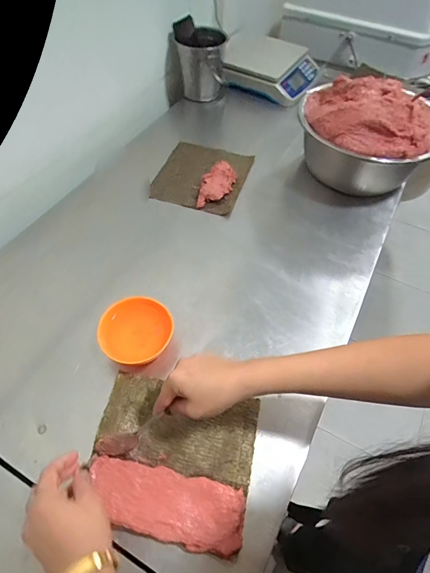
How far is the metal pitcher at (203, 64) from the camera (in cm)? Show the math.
Edge pixels: (189, 14), (204, 102)
Real size: about 23.2 cm
Size in pixels = sqrt((204 - 189)^2 + (102 - 14)^2) = 89 px
Focal length: about 350 px
Depth = focal length * real size / size in pixels = 350 * 23.2 / 89 = 91.2 cm
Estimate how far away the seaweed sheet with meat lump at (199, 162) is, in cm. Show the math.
Edge pixels: (161, 167), (242, 188)
Real size: about 17.7 cm
Size in pixels = sqrt((242 - 161)^2 + (188 - 167)^2) = 84 px
Depth = focal length * real size / size in pixels = 350 * 17.7 / 84 = 73.8 cm
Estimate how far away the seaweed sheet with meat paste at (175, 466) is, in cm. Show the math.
Edge pixels: (91, 450), (249, 484)
Real size: about 20.3 cm
Size in pixels = sqrt((249 - 91)^2 + (484 - 450)^2) = 162 px
Depth = focal length * real size / size in pixels = 350 * 20.3 / 162 = 43.9 cm
